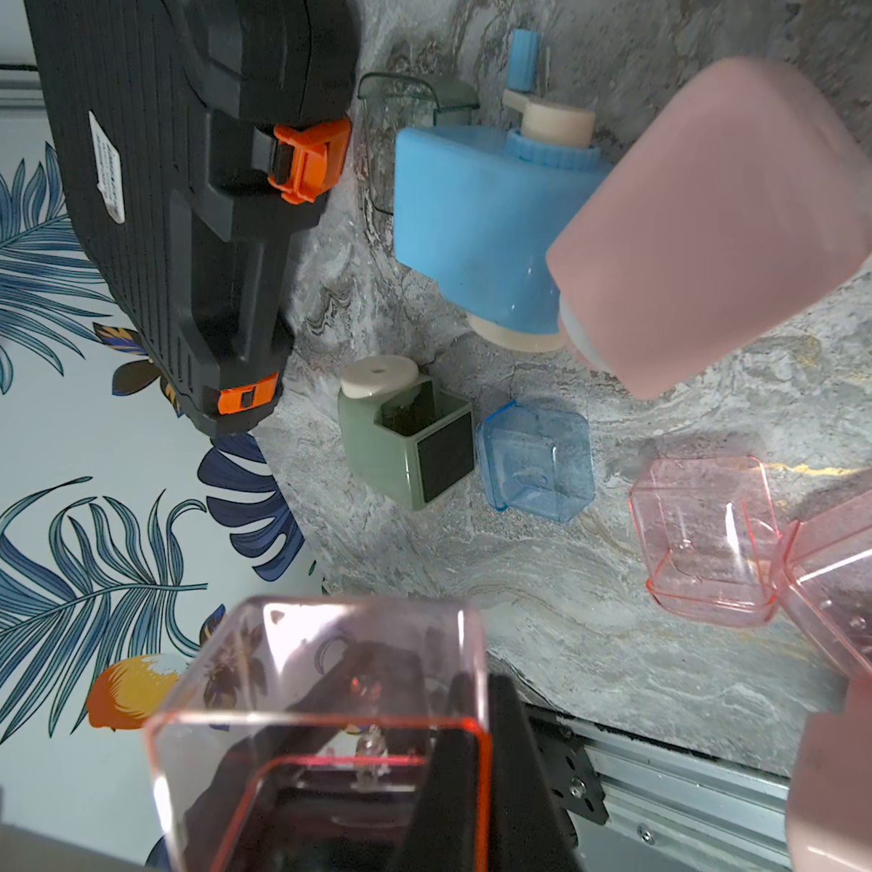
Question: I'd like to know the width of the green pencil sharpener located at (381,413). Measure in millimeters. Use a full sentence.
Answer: A grasp on the green pencil sharpener located at (381,413) requires a jaw opening of about 90 millimeters.

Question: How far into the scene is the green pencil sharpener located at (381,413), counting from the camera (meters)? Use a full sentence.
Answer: From where the picture was taken, the green pencil sharpener located at (381,413) is about 0.286 meters away.

